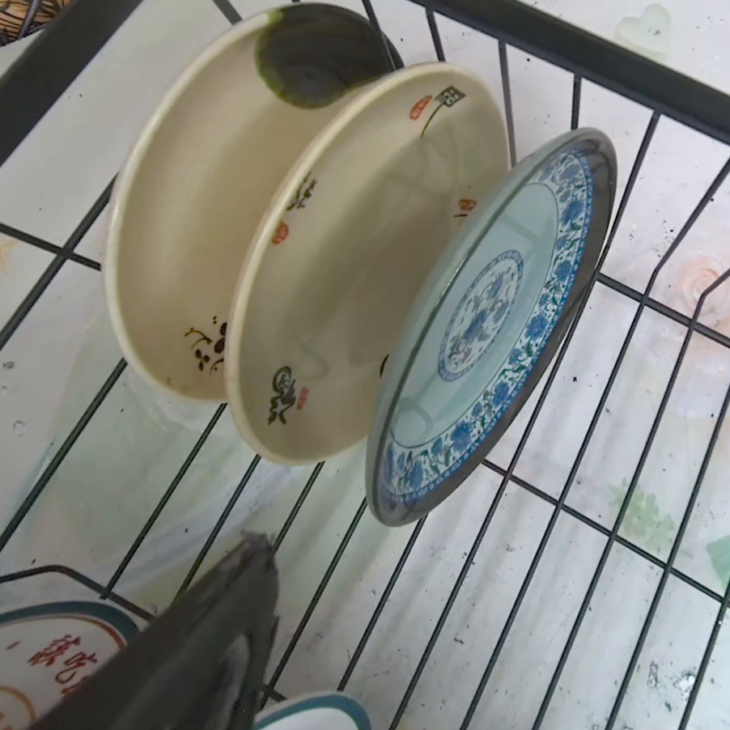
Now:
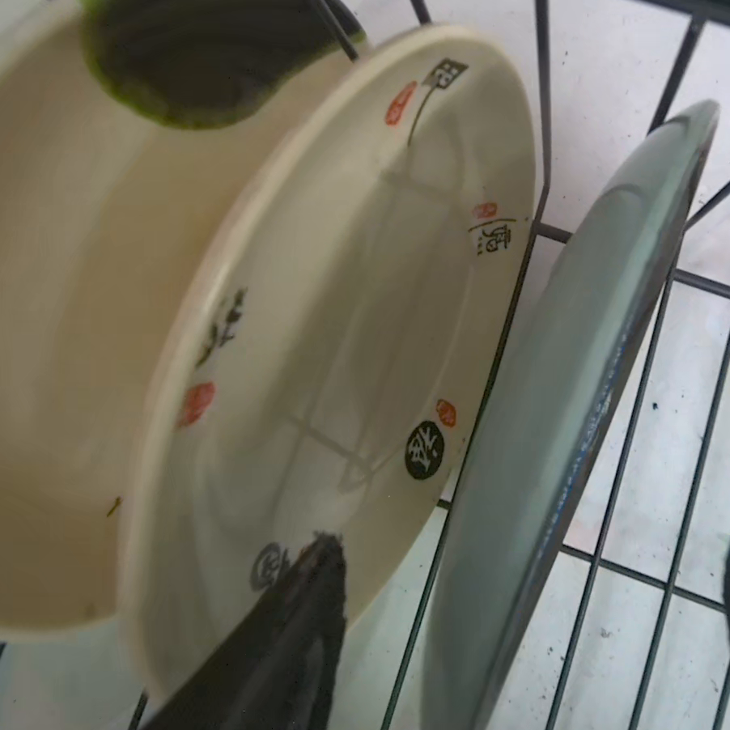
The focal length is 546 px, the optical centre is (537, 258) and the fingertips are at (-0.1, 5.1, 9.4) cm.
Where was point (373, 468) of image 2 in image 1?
[361, 365]
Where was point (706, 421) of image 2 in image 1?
[603, 393]
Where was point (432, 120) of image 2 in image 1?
[438, 125]
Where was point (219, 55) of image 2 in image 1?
[318, 62]
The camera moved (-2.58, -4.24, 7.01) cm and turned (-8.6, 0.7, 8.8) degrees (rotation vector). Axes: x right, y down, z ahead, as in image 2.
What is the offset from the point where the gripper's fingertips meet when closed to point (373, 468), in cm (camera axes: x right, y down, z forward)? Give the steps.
In image 1: (361, 365)
Lens distortion: small
Without the rotation = (361, 365) rotated by (8.6, -0.7, -8.8) degrees = (369, 308)
Parallax in y = 308 - 468 = -160 px
Pixels from centre = 308 - 258 = 50 px
Depth = (focal length * move down - pixels from centre * move ahead) / parallax = (546 * (-4.24) - 50 * 7.01) / (-160) = (-2315.04 - 350.5) / (-160) = -2665.54 / (-160) = 16.7 cm
Right of the camera ~ -5.0 cm
Down from the camera ~ 6.0 cm
Offset = (right, down, depth) - fingertips = (-5.0, 6.0, 16.7) - (-0.1, 5.1, 9.4) = (-4.9, 0.9, 7.3) cm
Between the fingers? no
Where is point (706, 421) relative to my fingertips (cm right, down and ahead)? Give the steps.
In image 1: (603, 393)
Lens distortion: small
Without the rotation = (603, 393) rotated by (8.6, -0.7, -8.8) degrees = (608, 298)
Parallax in y = 298 - 421 = -123 px
Pixels from centre = 298 - 258 = 40 px
Depth = (focal length * move down - pixels from centre * move ahead) / parallax = (546 * (-4.24) - 40 * 7.01) / (-123) = (-2315.04 - 280.4) / (-123) = -2595.44 / (-123) = 21.1 cm
Right of the camera ~ 6.6 cm
Down from the camera ~ 5.9 cm
Offset = (right, down, depth) - fingertips = (6.6, 5.9, 21.1) - (-0.1, 5.1, 9.4) = (6.7, 0.8, 11.7) cm
Between the fingers? no
